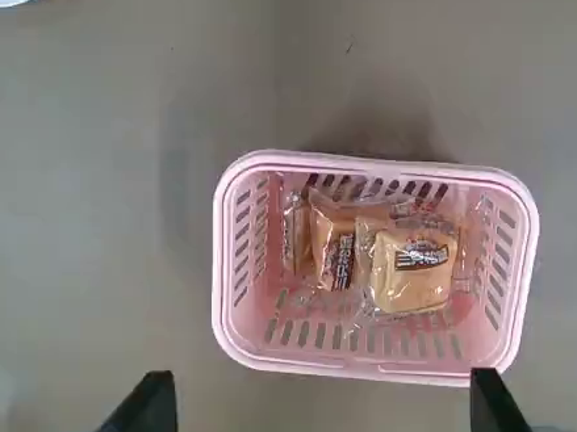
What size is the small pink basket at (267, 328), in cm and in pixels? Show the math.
True span ≈ 26.9 cm
Edges: (212, 256), (528, 281)
Apparent span = √((528 - 212)² + (281 - 256)²) = 317 px
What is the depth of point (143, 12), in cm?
54.1
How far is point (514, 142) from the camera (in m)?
0.56
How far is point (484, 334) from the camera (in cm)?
47.7
